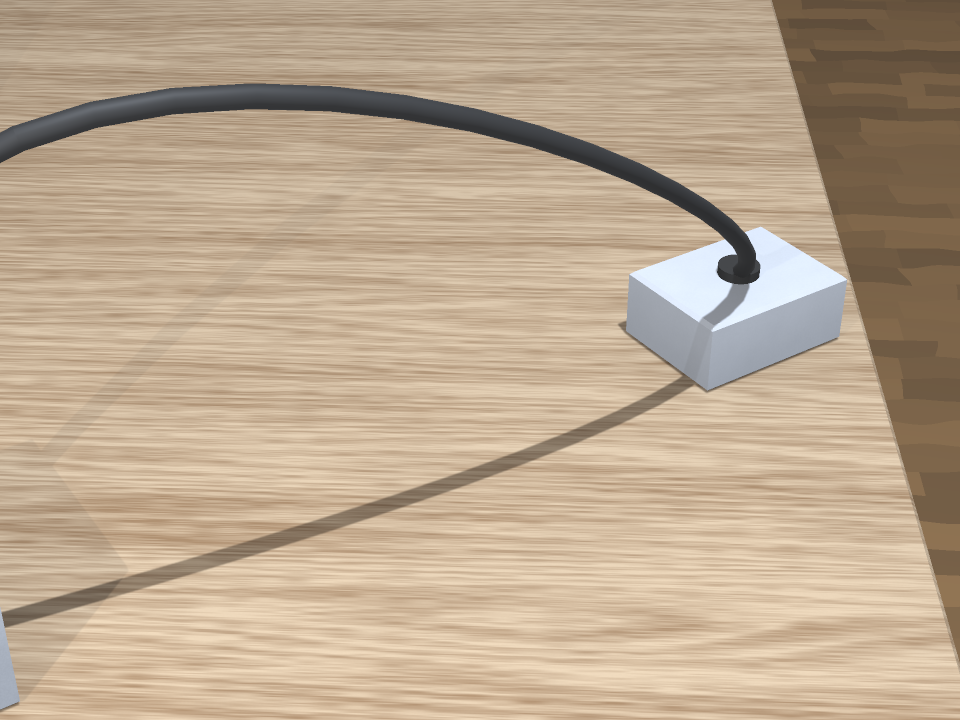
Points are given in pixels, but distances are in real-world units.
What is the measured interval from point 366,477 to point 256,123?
0.379m

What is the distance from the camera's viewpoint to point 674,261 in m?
0.845

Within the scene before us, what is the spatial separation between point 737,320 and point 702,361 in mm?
26

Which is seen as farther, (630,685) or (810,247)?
(810,247)

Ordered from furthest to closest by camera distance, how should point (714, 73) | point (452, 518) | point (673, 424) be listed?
point (714, 73), point (673, 424), point (452, 518)

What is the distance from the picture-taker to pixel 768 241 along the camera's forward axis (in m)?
0.862

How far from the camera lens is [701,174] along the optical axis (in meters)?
1.006

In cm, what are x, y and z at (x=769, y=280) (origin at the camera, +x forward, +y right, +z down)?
(82.9, 14.3, -3.9)

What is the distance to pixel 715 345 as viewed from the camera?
80.0 centimetres

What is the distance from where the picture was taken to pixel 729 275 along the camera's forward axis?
825 mm

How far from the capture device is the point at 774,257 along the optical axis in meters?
0.848

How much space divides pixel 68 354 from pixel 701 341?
316 millimetres

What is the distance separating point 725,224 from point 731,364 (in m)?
0.102

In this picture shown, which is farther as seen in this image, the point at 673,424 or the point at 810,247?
the point at 810,247

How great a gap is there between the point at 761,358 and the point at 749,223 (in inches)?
6.01

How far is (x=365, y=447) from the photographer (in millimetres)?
777

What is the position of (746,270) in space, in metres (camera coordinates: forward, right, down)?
(0.807, 0.129, -0.043)

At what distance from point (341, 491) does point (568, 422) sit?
0.383ft

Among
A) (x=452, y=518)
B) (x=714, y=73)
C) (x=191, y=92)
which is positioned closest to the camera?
(x=191, y=92)

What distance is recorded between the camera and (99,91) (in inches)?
43.49

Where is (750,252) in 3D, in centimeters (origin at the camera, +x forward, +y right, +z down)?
(77.8, 12.6, -5.0)

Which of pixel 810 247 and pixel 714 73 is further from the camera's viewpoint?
pixel 714 73

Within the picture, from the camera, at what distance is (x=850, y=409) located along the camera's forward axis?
802mm
